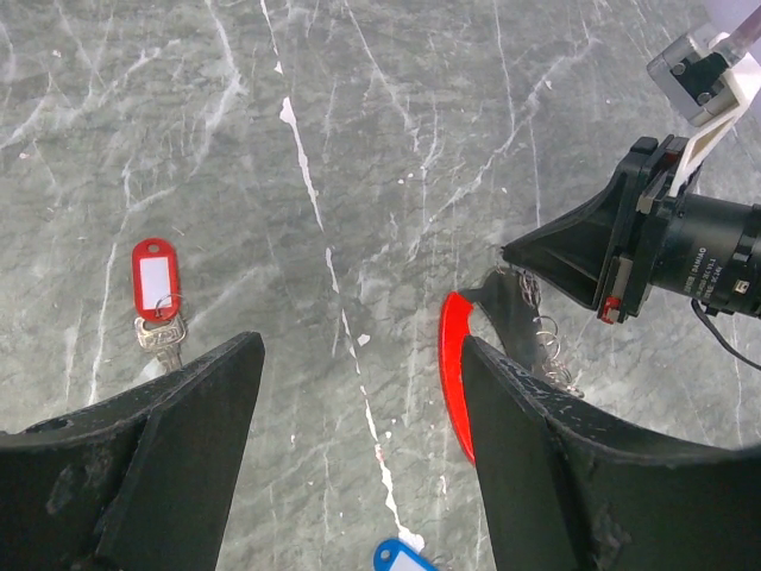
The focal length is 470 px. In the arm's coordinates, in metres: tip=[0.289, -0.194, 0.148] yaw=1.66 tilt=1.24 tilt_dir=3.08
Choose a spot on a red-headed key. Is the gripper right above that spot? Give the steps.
Red-headed key: pixel (156, 277)
Going straight down, the gripper lands at: (290, 394)
Gap right in the picture ≈ -0.080 m
Gap up in the picture ≈ 0.058 m
Picture right, in the arm's axes = (cos(yaw), sin(yaw)) = (cos(1.66), sin(1.66)) = (-0.089, 0.996)
Picture up, in the arm's axes = (-sin(yaw), cos(yaw)) = (-0.996, -0.089)
Move = gap right × picture right + gap up × picture up = -0.080 × (-0.089, 0.996) + 0.058 × (-0.996, -0.089) = (-0.051, -0.085) m
Target = tip + move = (0.289, -0.194) + (-0.051, -0.085) = (0.238, -0.279) m
Length of the move = √((-0.051)² + (-0.085)²) = 0.099 m
Lined up (within 0.02 m)? 0.099 ≥ 0.02, so no
